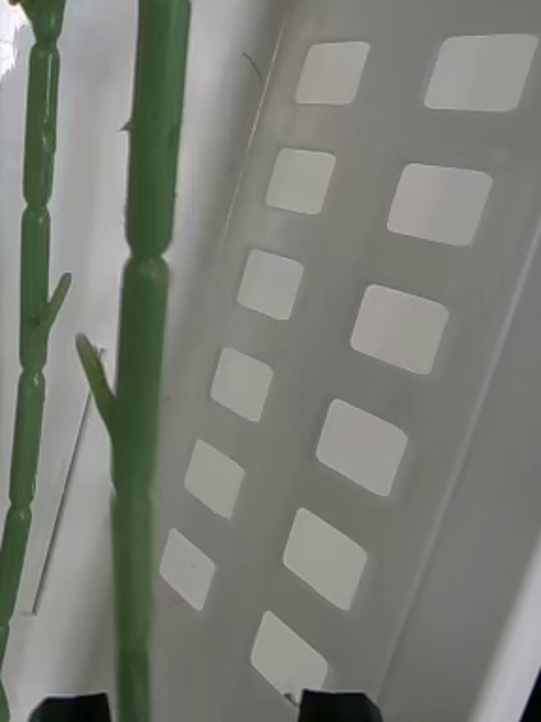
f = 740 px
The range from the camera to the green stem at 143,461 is 19.3 centimeters.
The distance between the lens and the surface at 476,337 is 13.7 centimeters.
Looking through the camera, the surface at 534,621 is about 13.3 centimeters away.
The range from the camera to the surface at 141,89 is 16.5 centimeters.
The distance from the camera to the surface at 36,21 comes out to 14.6 centimeters.
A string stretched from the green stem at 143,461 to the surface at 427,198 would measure 9.8 centimeters.
